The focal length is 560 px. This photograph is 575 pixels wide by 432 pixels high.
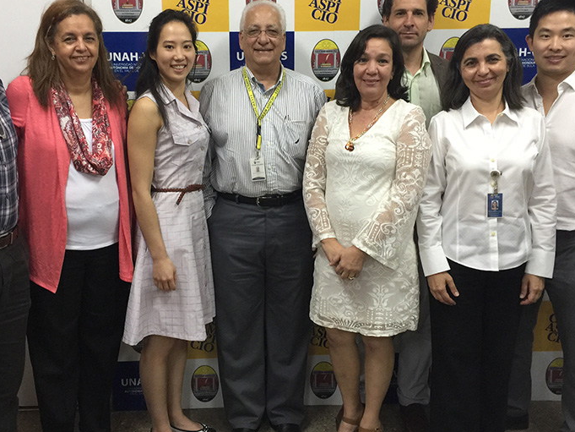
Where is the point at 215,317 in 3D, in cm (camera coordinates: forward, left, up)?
(259, 33, -47)

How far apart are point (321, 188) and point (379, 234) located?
325 millimetres

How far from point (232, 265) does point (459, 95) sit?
116cm

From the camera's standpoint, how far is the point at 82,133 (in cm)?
206

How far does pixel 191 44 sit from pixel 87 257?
0.93 m

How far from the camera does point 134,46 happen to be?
2637 millimetres

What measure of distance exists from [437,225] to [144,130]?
118 centimetres

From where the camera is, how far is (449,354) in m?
2.23

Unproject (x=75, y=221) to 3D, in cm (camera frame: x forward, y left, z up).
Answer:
(209, 80, -2)

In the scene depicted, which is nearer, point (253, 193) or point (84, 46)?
point (84, 46)

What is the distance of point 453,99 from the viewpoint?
2.17m

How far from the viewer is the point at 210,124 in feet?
7.86

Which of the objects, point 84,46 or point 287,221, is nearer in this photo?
point 84,46

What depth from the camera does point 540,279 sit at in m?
2.22

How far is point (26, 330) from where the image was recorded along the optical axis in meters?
2.14

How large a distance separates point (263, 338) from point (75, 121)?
4.13ft

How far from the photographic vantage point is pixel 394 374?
2.94m

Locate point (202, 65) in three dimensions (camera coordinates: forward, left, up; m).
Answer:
(2.69, 0.41, 0.73)

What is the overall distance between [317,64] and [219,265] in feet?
3.56

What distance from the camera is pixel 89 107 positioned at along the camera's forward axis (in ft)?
7.02
